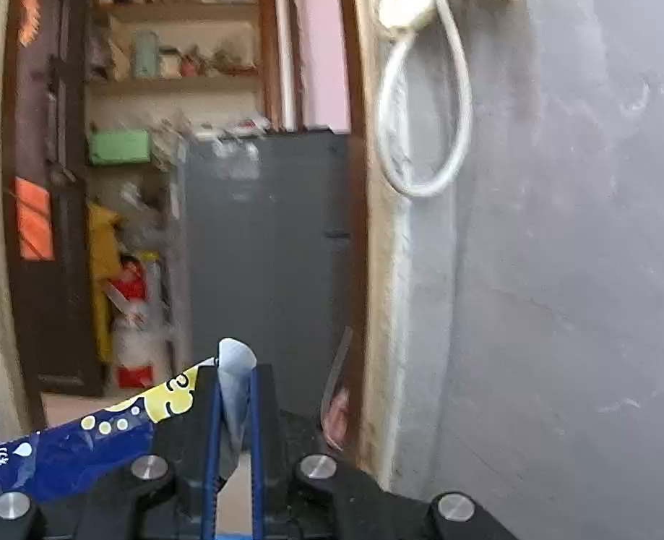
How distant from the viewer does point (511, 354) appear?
2.168 feet

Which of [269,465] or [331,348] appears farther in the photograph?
[331,348]

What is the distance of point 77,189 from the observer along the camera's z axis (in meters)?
1.294

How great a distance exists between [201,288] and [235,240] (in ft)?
0.471

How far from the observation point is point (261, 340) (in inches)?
43.94

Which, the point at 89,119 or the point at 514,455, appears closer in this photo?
the point at 514,455

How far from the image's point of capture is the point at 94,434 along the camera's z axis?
107 millimetres

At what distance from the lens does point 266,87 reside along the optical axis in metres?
1.844

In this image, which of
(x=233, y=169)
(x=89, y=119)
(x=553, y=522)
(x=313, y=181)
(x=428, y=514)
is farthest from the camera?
(x=89, y=119)

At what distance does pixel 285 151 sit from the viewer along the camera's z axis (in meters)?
1.073

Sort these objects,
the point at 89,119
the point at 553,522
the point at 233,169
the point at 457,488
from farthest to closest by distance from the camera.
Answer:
the point at 89,119
the point at 233,169
the point at 457,488
the point at 553,522

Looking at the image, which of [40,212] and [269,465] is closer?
[269,465]

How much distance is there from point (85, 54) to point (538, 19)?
1.418m

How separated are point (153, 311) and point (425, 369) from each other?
42.81 inches

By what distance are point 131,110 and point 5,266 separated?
1367mm

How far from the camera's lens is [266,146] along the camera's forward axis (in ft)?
3.453

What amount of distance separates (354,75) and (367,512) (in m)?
0.852

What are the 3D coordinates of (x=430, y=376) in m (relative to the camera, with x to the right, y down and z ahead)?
(0.198, 0.204, 0.842)

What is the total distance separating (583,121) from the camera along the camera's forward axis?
48.5 centimetres

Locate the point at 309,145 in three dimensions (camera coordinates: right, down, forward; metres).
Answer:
(-0.050, -0.314, 1.098)

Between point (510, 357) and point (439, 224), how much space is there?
0.885 ft

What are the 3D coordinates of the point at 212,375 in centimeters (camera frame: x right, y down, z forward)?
(-3.0, 2.7, 10.7)

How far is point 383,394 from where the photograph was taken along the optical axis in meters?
0.843
